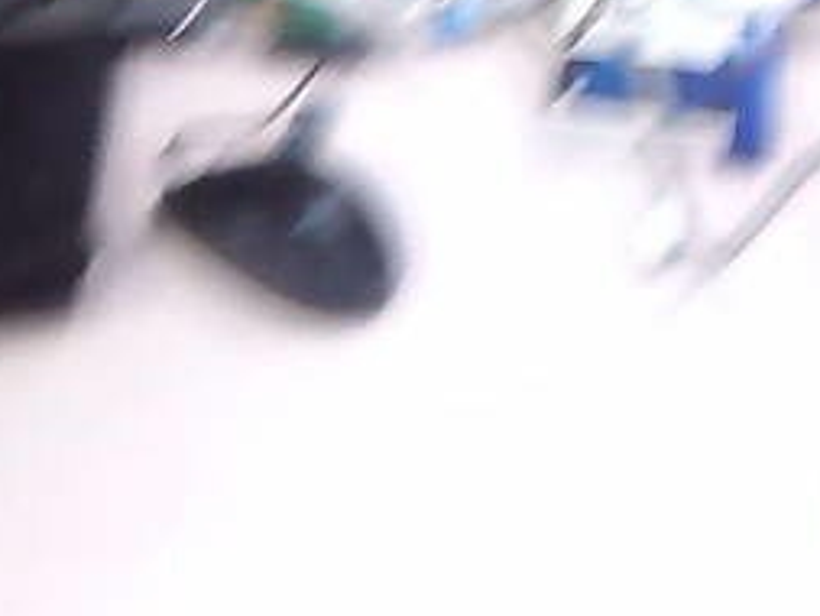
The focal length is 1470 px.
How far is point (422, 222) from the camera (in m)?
0.593
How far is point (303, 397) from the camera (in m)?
0.509
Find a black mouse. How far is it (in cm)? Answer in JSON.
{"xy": [283, 218], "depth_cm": 54.2}
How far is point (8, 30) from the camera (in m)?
0.691
